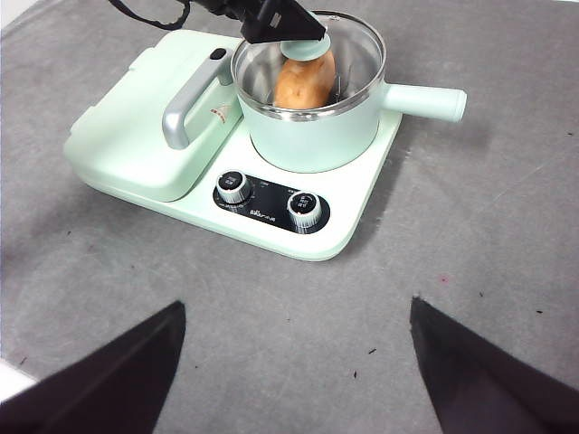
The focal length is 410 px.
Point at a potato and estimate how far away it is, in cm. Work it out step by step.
Location: (305, 79)
Opposite edges: (278, 80), (334, 80)
Size in pixels = 334 - 278 = 56 px
Physical size ≈ 6.3 cm
Distance from the camera = focal length × physical size / size in pixels = 410 × 6.3 / 56 = 46.1 cm
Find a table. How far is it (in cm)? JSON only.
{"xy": [470, 227], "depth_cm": 44.9}
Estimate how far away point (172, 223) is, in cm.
50.4
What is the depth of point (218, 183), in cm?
43.5
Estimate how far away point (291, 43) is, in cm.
39.1
